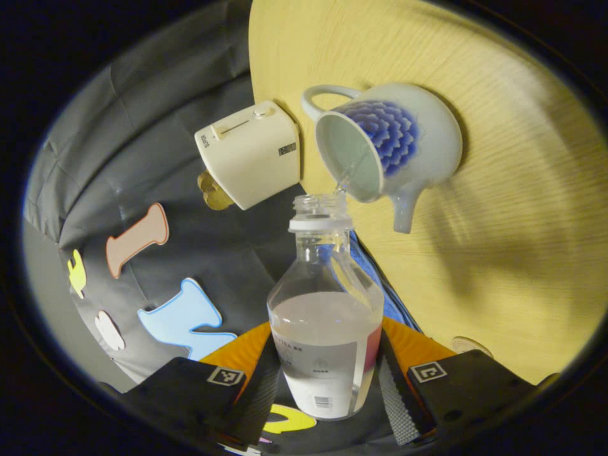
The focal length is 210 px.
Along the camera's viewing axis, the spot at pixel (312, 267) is 4 in out.
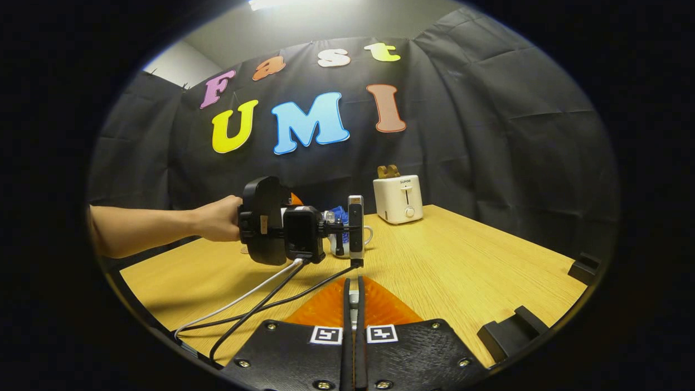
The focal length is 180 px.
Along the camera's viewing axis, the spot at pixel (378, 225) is 23 in out.
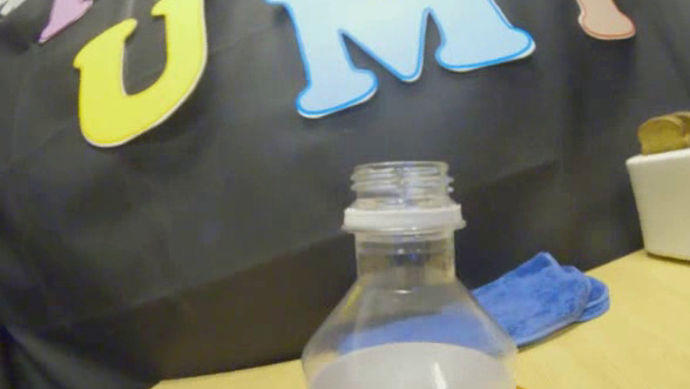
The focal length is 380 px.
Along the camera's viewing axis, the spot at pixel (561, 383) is 10 in out.
